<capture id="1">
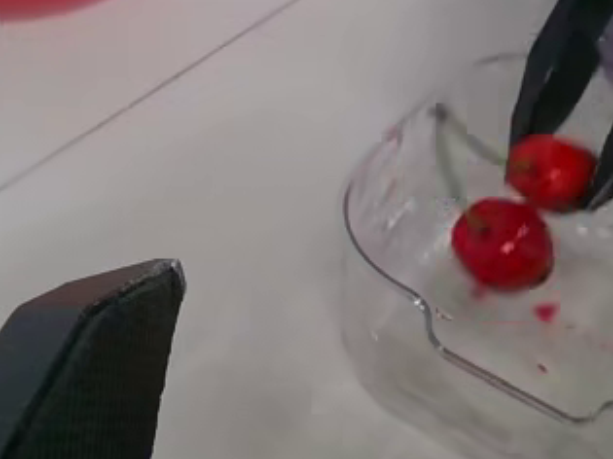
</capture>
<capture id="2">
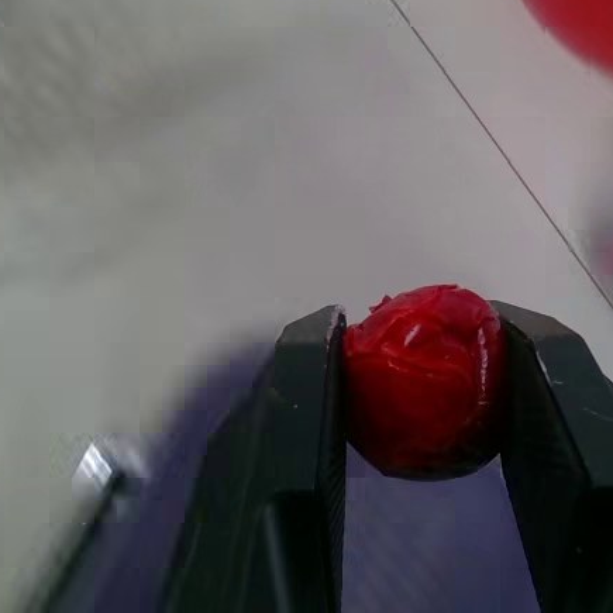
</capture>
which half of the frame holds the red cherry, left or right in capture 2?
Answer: right
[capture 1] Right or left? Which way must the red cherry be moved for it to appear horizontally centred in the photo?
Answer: left
